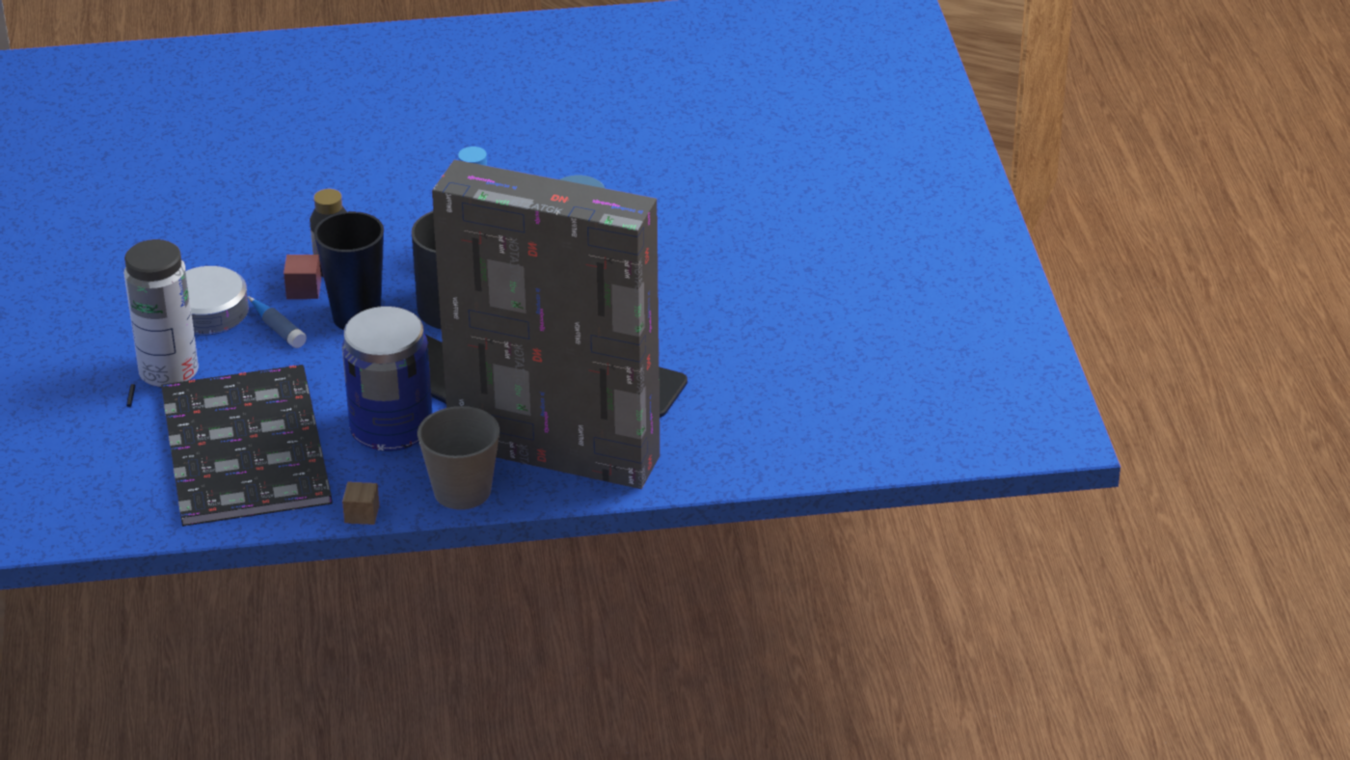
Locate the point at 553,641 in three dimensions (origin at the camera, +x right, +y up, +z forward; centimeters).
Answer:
(-15.2, -32.7, 370.2)

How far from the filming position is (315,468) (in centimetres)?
296.2

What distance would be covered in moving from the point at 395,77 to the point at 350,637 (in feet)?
2.316

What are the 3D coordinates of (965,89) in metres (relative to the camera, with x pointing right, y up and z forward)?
(0.346, 0.346, 3.527)

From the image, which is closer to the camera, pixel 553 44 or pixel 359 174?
pixel 359 174

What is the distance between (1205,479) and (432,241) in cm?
126.3

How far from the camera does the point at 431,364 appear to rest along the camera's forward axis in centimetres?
310.0

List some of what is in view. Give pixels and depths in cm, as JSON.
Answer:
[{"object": "jar", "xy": [386, 377], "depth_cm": 293.5}, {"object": "marker", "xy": [280, 324], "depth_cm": 314.1}]

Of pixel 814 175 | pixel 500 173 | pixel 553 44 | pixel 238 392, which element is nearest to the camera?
pixel 500 173

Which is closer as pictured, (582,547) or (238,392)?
(238,392)

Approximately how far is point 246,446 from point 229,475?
0.158ft

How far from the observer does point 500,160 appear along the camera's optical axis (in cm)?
341.3

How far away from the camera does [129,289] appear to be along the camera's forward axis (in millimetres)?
3013

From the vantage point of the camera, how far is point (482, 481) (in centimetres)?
291.1

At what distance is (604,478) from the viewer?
9.706 ft

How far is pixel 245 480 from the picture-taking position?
2.947 m

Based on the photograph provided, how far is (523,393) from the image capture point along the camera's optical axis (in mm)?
2926

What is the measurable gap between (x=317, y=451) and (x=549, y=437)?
0.237 m
